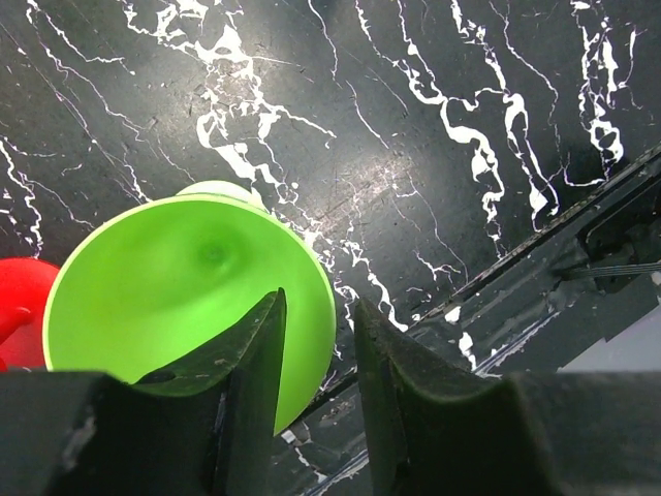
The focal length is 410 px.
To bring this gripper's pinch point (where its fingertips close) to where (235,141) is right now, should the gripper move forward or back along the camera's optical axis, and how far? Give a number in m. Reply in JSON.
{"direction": "forward", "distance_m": 0.115}

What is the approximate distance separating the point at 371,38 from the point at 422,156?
8.7 cm

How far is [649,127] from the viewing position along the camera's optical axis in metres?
0.331

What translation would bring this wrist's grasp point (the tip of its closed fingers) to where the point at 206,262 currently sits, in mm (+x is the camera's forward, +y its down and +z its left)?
(45, -13, 54)

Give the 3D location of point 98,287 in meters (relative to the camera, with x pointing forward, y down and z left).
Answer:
(0.125, 0.012, 0.070)

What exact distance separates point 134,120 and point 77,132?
3.4cm

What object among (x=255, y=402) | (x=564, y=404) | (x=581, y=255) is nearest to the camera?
(x=564, y=404)

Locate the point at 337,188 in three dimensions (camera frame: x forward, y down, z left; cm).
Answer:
(28.6, -4.4, -1.0)

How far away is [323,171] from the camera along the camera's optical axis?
281 millimetres

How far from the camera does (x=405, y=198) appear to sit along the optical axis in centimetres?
29.8

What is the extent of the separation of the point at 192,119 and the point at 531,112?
247 mm

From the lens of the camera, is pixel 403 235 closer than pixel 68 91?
No

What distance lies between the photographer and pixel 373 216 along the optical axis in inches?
11.67

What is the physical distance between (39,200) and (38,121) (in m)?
0.047

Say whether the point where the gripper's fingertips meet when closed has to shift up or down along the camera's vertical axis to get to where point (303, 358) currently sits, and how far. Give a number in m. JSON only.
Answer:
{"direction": "down", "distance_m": 0.018}

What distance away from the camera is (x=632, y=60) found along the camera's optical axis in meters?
0.314

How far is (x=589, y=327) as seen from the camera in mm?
364

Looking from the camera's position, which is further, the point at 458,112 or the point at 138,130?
the point at 458,112

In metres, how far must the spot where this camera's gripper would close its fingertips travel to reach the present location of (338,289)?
0.155

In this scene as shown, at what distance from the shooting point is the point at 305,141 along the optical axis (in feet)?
0.898

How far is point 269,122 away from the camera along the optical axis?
0.872ft

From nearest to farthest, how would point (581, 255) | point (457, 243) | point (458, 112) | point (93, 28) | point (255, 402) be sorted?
point (255, 402) → point (93, 28) → point (458, 112) → point (457, 243) → point (581, 255)

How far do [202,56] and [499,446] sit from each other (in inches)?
10.68

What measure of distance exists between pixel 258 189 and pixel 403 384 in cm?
22.4

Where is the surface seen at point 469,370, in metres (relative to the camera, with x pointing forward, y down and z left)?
(0.347, 0.103, -0.126)

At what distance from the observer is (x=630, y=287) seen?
364 mm

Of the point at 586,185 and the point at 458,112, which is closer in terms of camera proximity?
the point at 458,112
